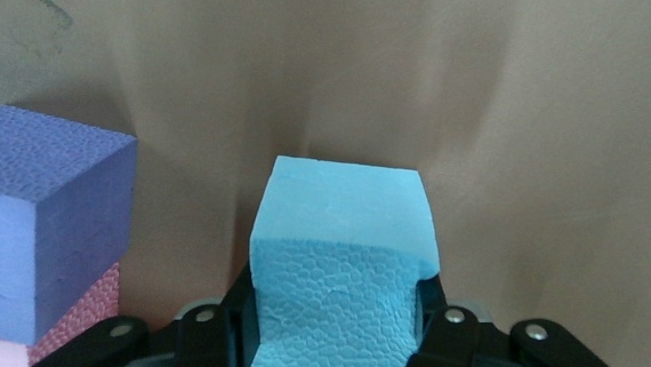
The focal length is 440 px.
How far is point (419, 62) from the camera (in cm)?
17.5
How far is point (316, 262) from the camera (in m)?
0.132
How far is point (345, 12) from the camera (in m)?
0.170
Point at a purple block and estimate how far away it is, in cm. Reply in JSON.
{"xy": [56, 201], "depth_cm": 14.7}
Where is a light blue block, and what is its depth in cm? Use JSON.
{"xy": [343, 281], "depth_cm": 13.3}
